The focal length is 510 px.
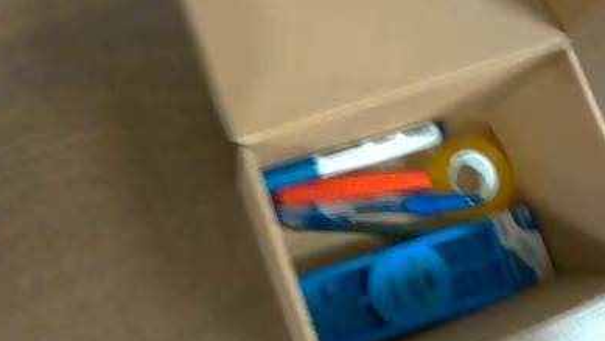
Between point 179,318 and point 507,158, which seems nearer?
point 179,318

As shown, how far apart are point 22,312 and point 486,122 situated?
336mm

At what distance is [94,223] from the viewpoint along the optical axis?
1.074 feet

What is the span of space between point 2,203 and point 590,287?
14.37 inches

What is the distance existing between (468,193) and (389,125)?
0.077 meters

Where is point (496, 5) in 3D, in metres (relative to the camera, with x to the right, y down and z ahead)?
(0.111, -0.094, 0.291)

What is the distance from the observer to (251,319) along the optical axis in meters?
0.325

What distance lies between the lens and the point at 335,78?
0.869 ft

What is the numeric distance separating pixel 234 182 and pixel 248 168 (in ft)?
0.328

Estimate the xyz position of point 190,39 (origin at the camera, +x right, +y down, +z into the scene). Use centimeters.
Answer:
(-7.8, -9.1, 36.1)

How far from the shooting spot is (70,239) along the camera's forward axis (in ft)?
1.063

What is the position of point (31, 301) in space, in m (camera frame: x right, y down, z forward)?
(-0.170, 0.082, 0.313)

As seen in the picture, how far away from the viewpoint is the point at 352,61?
27.0cm

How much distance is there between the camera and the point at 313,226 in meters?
0.328

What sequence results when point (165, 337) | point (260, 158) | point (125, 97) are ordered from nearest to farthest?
1. point (260, 158)
2. point (165, 337)
3. point (125, 97)

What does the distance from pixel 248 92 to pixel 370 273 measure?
136 mm

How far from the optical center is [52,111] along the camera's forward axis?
13.39 inches

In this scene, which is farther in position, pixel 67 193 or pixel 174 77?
pixel 174 77

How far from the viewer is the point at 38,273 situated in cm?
31.8

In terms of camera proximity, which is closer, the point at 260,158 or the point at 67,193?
the point at 260,158

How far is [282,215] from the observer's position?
0.323 metres

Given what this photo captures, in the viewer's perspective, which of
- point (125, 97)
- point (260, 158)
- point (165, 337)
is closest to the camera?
point (260, 158)
